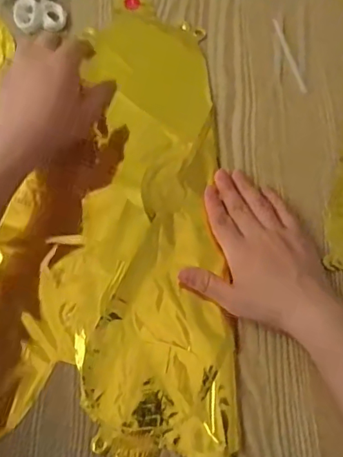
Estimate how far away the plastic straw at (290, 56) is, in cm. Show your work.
Edges: (274, 17), (303, 94)
Real span ~ 7.7 cm
Span in pixels = sqrt((303 - 274)**2 + (94 - 17)**2) = 82 px
Focal length ~ 490 px
Depth = focal length * real span / span in pixels = 490 * 7.7 / 82 = 46.0 cm
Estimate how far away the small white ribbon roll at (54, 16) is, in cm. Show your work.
Edges: (53, 1), (53, 32)
Real span ~ 3.0 cm
Span in pixels = 32 - 1 = 31 px
Depth = focal length * real span / span in pixels = 490 * 3.0 / 31 = 47.4 cm
